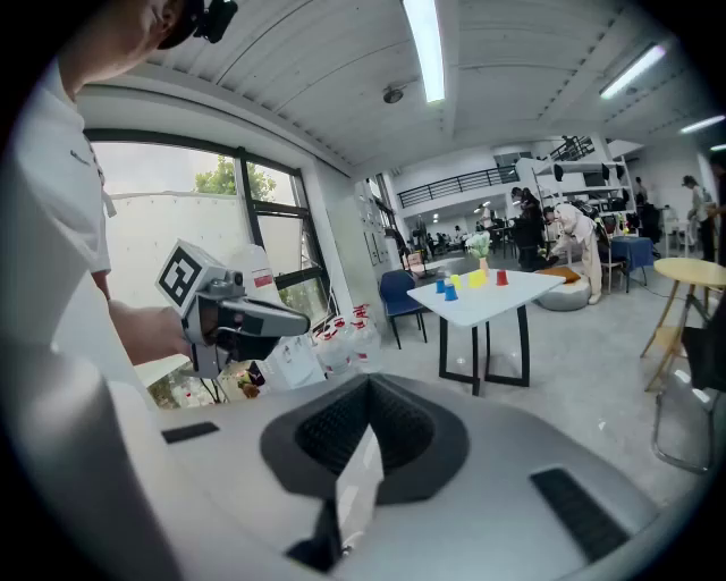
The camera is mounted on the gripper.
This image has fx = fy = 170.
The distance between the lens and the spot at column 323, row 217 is 2.17 m.
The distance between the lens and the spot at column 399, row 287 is 2.09 m.
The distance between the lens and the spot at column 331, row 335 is 1.52 m.
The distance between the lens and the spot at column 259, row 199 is 1.58 m.
